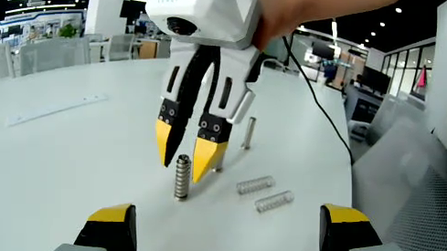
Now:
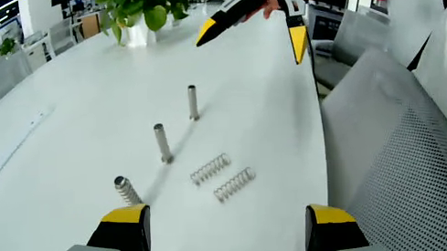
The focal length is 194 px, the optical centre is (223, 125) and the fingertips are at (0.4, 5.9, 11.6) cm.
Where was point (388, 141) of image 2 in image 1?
[411, 196]
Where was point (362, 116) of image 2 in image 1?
[386, 174]
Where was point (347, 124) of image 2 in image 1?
[373, 181]
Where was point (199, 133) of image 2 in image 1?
[249, 159]
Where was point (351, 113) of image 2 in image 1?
[378, 174]
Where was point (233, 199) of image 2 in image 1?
[271, 214]
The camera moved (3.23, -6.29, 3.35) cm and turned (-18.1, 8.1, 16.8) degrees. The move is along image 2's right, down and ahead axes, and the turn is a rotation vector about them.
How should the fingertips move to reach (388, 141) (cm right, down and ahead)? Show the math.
In image 1: (411, 196)
Lens distortion: significant, but it mostly cancels in the depth
With the camera's turn undone = (411, 196) rotated by (18.1, -8.1, -16.8) degrees = (364, 83)
Shift in y = 83 - 141 = -58 px
Pixels from centre = 83 - 125 = -42 px
Depth = (focal length * move down - pixels from centre * move ahead) / shift = (194 * (-6.29) - (-42) * 3.35) / (-58) = (-1220.26 - (-140.7)) / (-58) = -1079.56 / (-58) = 18.6 cm
Right of the camera: about 21.6 cm
Down from the camera: about 2.1 cm
Offset = (right, down, depth) - fingertips = (21.6, 2.1, 18.6) - (0.4, 5.9, 11.6) = (21.2, -3.8, 7.0) cm
Between the fingers? no
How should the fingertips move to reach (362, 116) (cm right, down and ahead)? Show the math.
In image 1: (386, 174)
Lens distortion: significant, but it mostly cancels in the depth
With the camera's turn undone = (386, 174) rotated by (18.1, -8.1, -16.8) degrees = (343, 70)
Shift in y = 70 - 116 = -46 px
Pixels from centre = 70 - 125 = -55 px
Depth = (focal length * move down - pixels from centre * move ahead) / shift = (194 * (-6.29) - (-55) * 3.35) / (-46) = (-1220.26 - (-184.25)) / (-46) = -1036.01 / (-46) = 22.5 cm
Right of the camera: about 19.8 cm
Down from the camera: about -1.3 cm
Offset = (right, down, depth) - fingertips = (19.8, -1.3, 22.5) - (0.4, 5.9, 11.6) = (19.4, -7.2, 10.9) cm
Between the fingers? no
